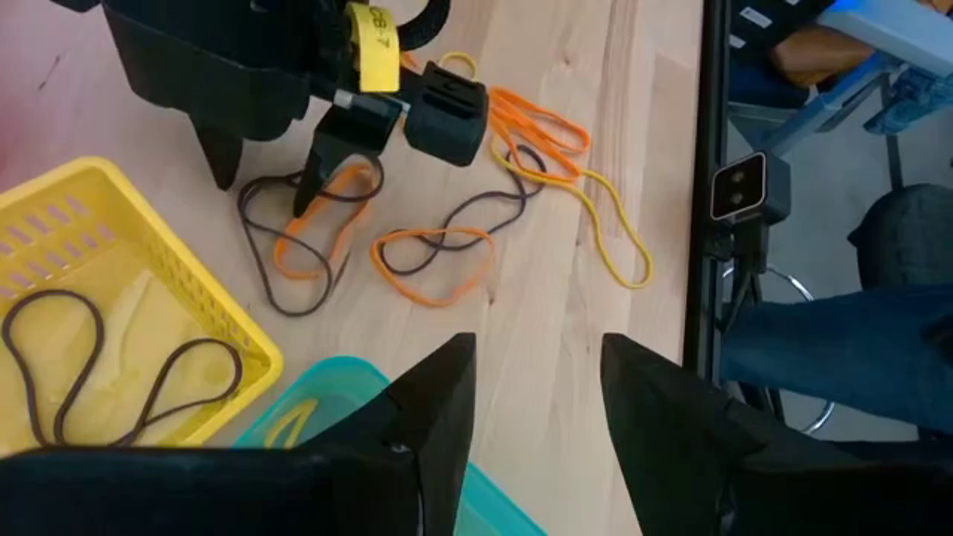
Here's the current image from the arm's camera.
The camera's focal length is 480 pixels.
Query: Taking the yellow basket @ [78, 215] as the reference point, is the teal basket @ [343, 380] to the right or to the left in the picture?
Result: right
Query: To be placed on the teal basket @ [343, 380], does the yellow basket @ [78, 215] have to go down or up in the frame?
Result: down
Query: Would a 0.2 meters forward shift leave the gripper's fingertips short of the yellow basket @ [78, 215]?
Result: no
